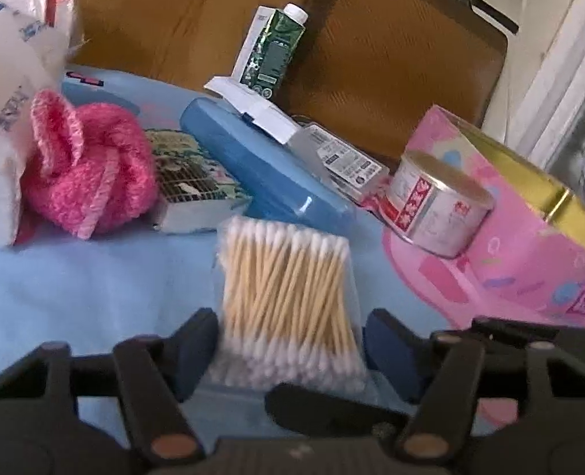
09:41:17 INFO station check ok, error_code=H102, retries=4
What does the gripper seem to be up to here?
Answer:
Picking up a pack of cotton swabs
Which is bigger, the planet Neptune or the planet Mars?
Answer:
Neptune
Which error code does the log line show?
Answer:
H102
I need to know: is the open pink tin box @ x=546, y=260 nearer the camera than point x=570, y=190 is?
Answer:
Yes
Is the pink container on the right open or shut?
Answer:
Open
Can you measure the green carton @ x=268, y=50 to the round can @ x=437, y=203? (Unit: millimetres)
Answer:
245
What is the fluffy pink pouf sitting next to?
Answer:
The fluffy pink pouf is next to a small green carton.
